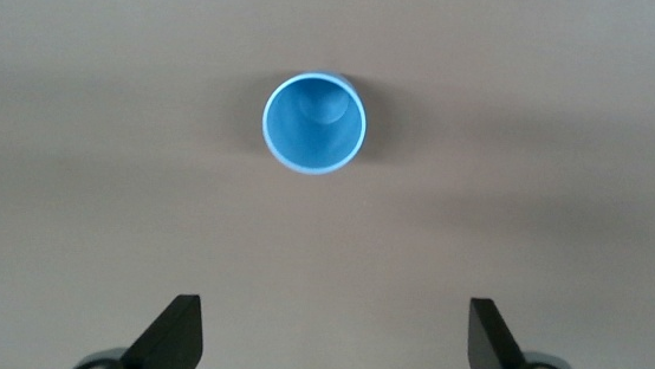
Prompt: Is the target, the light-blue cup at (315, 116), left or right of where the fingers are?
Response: Left

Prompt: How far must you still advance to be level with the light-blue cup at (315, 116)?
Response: 30.1 centimeters

